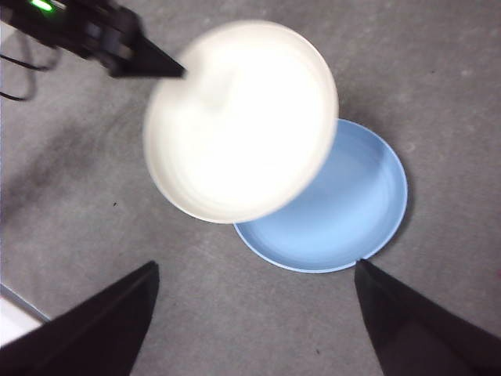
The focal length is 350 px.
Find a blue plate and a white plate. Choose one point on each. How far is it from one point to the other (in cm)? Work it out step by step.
Blue plate: at (344, 212), depth ≈ 40.2 cm
White plate: at (243, 121), depth ≈ 35.7 cm
Difference across the image ≈ 14.9 cm
Depth difference = 40.2 - 35.7 = 4.5 cm
Total distance = √(difference across the image² + depth difference²) = √(14.9² + 4.5²) = 15.6 cm
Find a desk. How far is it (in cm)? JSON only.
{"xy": [438, 77], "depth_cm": 47.0}
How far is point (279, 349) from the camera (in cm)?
35.0
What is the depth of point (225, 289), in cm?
38.9
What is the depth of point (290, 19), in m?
0.585
